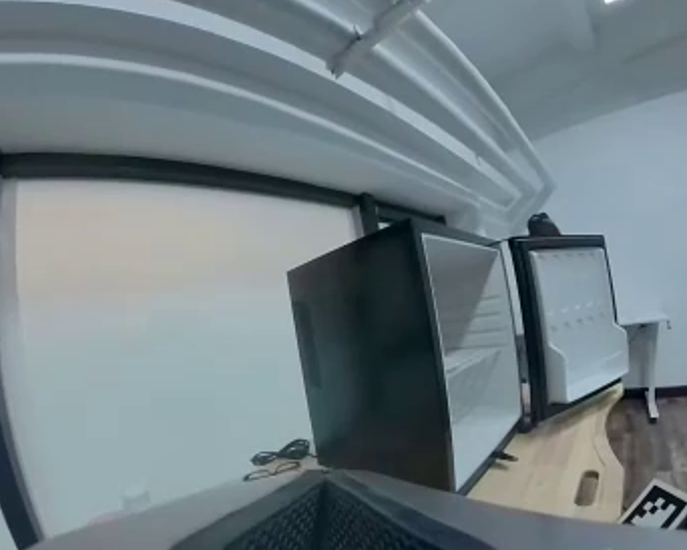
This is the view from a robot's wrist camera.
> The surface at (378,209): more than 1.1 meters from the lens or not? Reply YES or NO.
YES.
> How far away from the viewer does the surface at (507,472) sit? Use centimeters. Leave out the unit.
48.7
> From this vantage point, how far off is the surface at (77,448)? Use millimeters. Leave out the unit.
605
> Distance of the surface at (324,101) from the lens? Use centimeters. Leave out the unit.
121.9
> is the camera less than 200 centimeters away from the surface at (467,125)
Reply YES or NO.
YES.
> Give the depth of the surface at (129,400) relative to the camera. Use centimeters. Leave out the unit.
75.4
